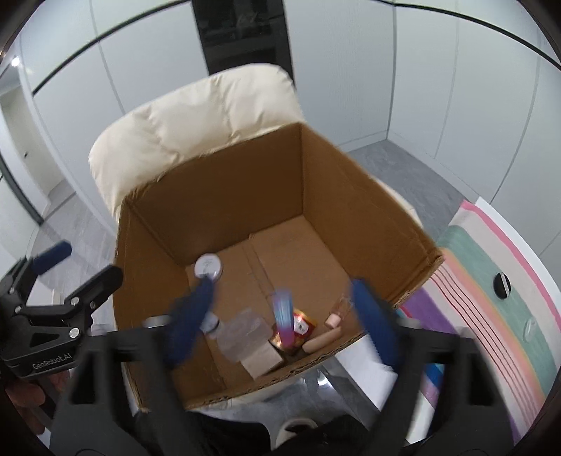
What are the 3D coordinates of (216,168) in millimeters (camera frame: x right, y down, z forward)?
(-95, -76, 300)

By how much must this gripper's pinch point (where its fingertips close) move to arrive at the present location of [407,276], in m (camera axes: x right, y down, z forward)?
(0.146, 0.029, 0.085)

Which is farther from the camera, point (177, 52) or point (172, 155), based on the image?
point (177, 52)

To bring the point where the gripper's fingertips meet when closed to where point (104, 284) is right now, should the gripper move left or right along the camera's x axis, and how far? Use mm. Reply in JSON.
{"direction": "left", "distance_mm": 117}

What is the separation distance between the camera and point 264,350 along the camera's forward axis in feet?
0.843

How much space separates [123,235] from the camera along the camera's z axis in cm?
21.8

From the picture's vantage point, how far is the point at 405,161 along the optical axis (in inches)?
48.15

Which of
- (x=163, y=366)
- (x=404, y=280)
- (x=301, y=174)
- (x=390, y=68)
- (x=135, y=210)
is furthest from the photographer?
(x=390, y=68)

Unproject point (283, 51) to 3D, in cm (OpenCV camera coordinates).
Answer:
(0.9, -73.9, 73.3)

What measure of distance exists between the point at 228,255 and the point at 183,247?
92 mm

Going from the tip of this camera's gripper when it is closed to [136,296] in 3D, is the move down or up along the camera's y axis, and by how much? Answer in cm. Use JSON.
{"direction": "down", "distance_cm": 4.9}

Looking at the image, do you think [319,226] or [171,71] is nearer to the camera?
[319,226]

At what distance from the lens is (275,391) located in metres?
0.278

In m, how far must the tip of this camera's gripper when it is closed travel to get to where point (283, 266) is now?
0.271

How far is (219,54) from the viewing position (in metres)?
0.641

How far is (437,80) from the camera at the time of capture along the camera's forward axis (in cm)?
77.3

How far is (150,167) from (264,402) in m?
0.764

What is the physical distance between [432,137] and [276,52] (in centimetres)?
102.4

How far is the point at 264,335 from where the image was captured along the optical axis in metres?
0.264

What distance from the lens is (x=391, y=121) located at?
1.285 meters

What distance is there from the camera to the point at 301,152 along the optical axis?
0.346 metres

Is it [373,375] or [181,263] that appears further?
[181,263]

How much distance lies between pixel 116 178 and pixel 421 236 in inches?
19.97

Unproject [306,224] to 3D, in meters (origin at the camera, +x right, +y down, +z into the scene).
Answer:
(0.052, 0.009, 0.455)

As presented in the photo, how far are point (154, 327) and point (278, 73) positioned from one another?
53.3 cm

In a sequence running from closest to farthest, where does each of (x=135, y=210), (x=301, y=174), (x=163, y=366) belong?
(x=163, y=366) → (x=135, y=210) → (x=301, y=174)

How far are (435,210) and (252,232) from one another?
1023mm
